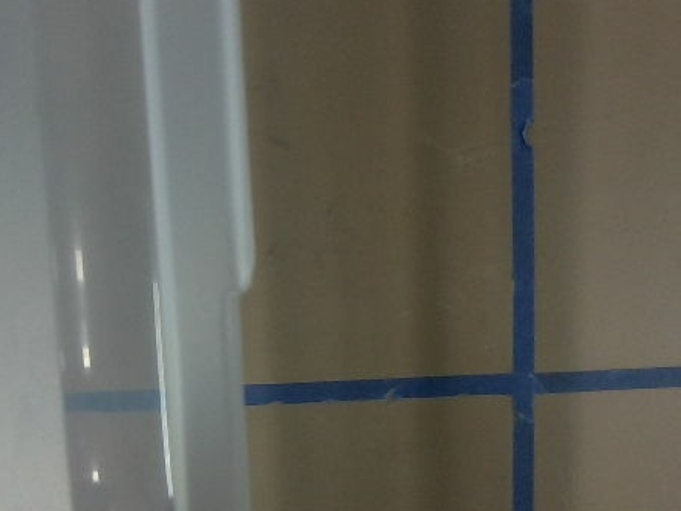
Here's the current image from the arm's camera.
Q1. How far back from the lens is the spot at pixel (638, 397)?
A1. Estimated at 33.3 cm.

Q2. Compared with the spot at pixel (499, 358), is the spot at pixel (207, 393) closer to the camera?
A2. yes

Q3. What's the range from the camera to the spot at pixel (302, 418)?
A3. 33.0 cm from the camera.

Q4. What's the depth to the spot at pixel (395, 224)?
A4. The depth is 32.2 cm.

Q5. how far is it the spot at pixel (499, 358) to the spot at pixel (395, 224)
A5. My estimate is 8.0 cm.

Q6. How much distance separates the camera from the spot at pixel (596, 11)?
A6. Looks like 31.4 cm.

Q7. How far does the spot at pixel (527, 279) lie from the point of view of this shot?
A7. It's about 32.6 cm away.

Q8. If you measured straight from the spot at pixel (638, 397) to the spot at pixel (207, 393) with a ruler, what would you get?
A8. That's roughly 22.3 cm.

